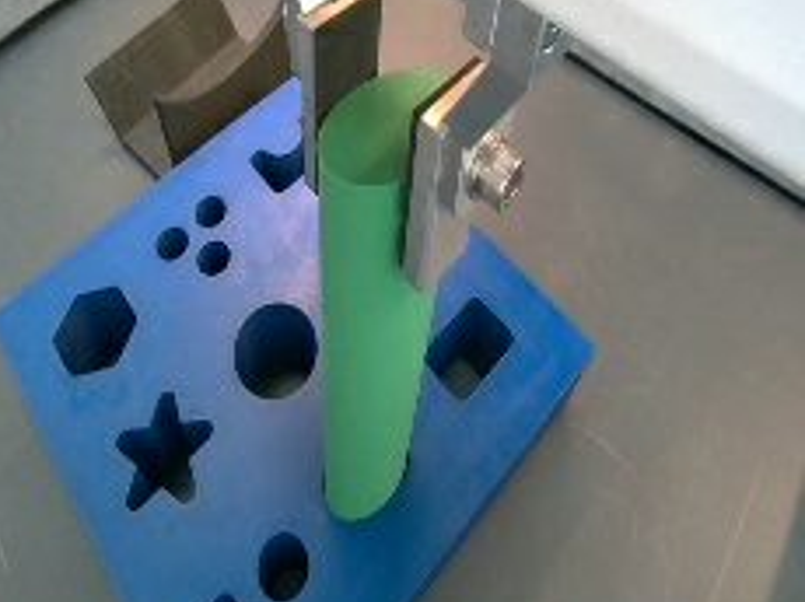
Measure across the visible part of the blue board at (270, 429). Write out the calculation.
Real size ≈ 23.0 cm
Endpoints: (81, 250), (429, 580)
Size in pixels = √((429 - 81)² + (580 - 250)²) = 480 px
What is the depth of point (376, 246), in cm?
14.8
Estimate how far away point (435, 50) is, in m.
0.452
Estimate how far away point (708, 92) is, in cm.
7.1
